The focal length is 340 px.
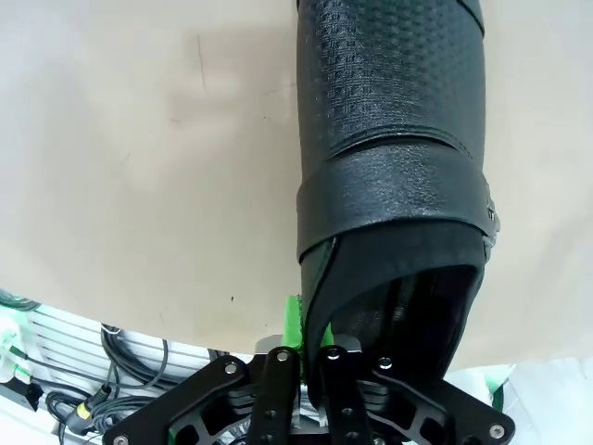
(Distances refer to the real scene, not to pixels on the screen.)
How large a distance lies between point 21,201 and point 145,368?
1.146 ft

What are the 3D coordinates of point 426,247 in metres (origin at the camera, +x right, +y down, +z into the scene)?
(0.035, 0.006, 0.086)

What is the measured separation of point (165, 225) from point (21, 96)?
126 mm

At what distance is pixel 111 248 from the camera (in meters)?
0.188

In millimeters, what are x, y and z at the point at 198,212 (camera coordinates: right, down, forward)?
(-54, -8, 179)

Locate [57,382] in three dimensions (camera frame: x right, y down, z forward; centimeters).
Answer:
(-44.8, 29.3, 46.5)

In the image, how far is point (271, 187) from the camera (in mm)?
174

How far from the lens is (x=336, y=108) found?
102 millimetres

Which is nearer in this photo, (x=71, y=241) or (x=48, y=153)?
(x=48, y=153)

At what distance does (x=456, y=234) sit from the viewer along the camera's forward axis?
0.285 feet

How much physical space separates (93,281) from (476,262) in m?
0.224

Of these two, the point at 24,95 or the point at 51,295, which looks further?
the point at 51,295

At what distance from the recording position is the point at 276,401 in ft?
0.275

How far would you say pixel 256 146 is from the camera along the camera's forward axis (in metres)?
0.164

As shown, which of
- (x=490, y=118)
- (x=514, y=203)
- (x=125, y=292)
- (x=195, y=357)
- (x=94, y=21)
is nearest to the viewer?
(x=94, y=21)

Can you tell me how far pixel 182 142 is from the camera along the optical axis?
161 millimetres

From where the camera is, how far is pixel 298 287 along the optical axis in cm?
20.2

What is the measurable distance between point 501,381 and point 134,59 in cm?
67.4

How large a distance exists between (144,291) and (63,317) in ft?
1.085

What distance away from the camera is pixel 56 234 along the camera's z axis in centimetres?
18.3

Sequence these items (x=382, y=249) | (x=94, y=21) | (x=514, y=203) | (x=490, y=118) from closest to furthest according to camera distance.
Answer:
(x=382, y=249) < (x=94, y=21) < (x=490, y=118) < (x=514, y=203)

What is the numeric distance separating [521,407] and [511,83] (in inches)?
78.38

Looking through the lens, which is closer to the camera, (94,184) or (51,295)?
(94,184)
